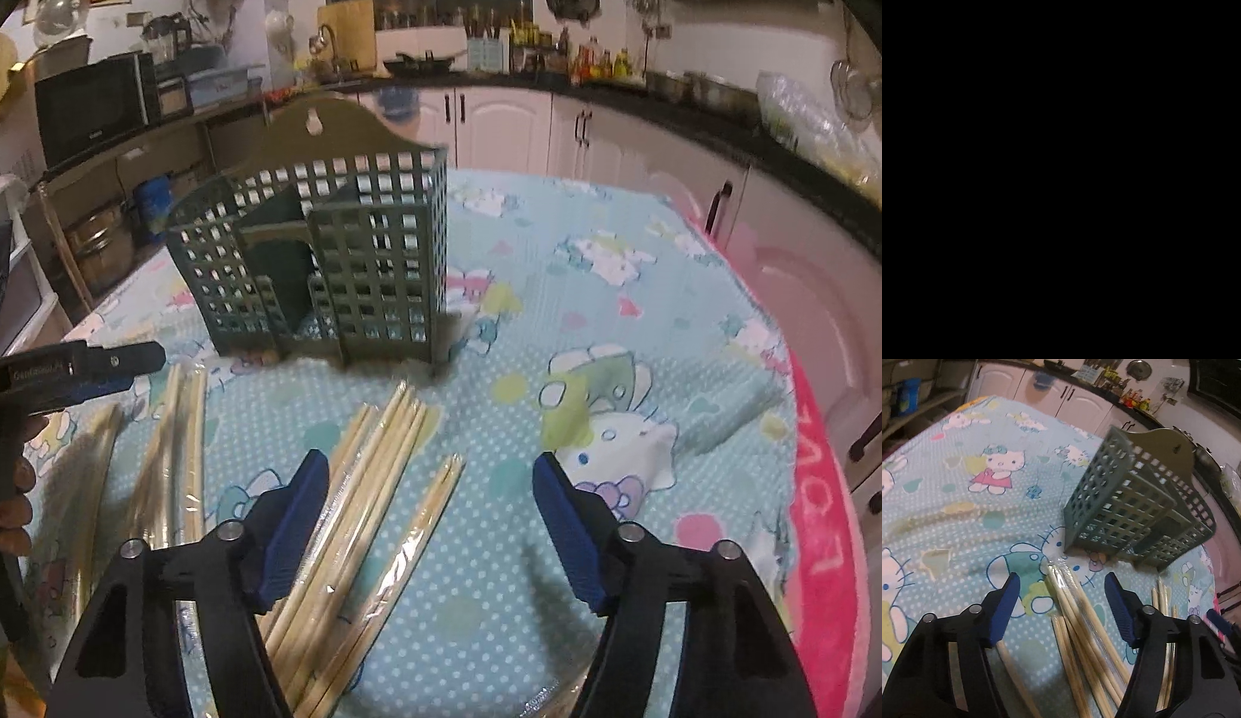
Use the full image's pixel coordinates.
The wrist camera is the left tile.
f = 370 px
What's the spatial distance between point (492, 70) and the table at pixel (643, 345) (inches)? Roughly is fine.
Around 79 in, point to point.

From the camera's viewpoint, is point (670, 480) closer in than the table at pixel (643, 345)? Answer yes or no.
Yes.

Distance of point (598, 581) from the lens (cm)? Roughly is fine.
6 cm from the camera.

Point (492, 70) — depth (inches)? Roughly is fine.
It's roughly 59 in from the lens.

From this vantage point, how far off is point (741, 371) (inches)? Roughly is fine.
Close to 8 in.

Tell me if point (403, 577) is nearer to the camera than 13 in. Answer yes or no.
Yes.

